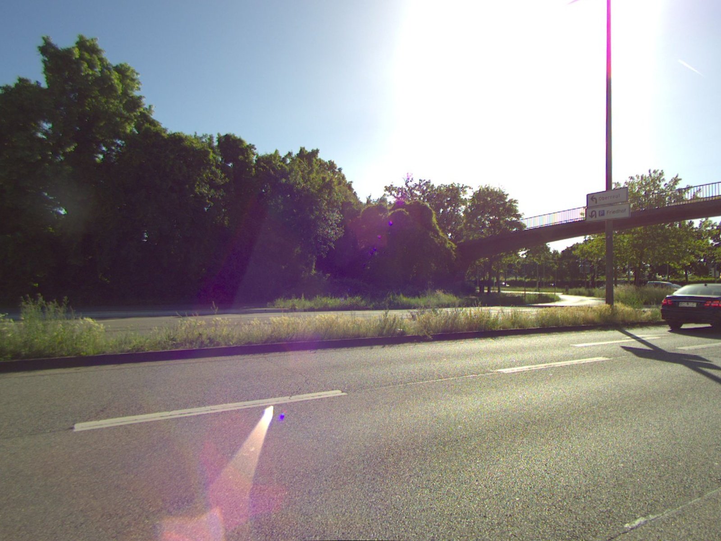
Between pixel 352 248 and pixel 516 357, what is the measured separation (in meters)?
35.0

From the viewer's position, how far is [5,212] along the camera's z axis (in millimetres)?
23192

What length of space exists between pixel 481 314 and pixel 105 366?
926 cm

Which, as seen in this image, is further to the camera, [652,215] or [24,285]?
[652,215]

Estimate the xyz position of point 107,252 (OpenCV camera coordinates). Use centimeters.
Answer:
(-1327, -89, 2314)

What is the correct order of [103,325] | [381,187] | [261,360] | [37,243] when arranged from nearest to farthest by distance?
[261,360]
[103,325]
[37,243]
[381,187]

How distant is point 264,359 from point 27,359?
386cm

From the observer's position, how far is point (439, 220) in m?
53.8

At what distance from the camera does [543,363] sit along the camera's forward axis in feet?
27.4

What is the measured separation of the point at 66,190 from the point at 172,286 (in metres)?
7.09

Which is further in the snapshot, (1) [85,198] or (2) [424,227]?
(2) [424,227]

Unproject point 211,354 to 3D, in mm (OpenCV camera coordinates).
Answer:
(-2835, 1536, 8418)

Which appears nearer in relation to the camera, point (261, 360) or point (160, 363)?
point (160, 363)

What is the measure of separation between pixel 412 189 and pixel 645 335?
166 feet

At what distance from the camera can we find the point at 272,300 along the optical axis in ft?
94.3

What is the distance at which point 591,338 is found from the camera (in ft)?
38.8

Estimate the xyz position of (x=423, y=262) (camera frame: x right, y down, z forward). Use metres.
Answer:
(5.08, -0.60, 35.72)

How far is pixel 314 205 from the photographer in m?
29.4

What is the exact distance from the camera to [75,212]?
22.9 metres

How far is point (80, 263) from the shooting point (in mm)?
22551

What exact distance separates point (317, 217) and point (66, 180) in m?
14.1

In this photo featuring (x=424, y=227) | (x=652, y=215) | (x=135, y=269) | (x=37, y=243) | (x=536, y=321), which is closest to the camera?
(x=536, y=321)

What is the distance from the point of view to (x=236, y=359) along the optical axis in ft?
27.7
